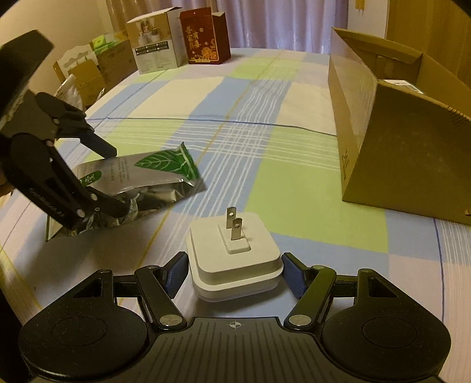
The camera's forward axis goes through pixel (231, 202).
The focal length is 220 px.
Express the location of the white two-prong power adapter relative to the camera as a 3D vector in centimetres, with the axes being x right, y down, z forward.
(0.0, 2.9, 12.2)
